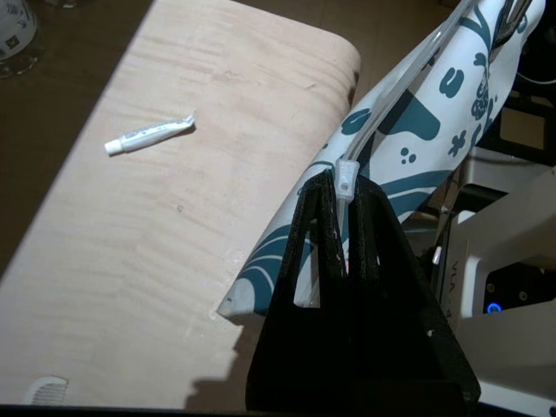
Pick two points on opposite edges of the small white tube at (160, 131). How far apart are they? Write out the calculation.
True size ≈ 7.1 cm
Opposite edges: (105, 149), (193, 122)
Size in pixels = √((193 - 105)² + (149 - 122)²) = 92 px
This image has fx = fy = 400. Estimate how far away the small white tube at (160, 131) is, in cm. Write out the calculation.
Depth = focal length · true size / size in pixels = 400 · 7.1 / 92 = 30.9 cm
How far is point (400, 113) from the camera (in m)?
0.173
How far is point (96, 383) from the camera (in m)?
0.267
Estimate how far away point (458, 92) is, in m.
0.181
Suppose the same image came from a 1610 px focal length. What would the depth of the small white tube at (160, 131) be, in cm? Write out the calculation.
Depth = focal length · true size / size in pixels = 1610 · 7.1 / 92 = 124.2 cm
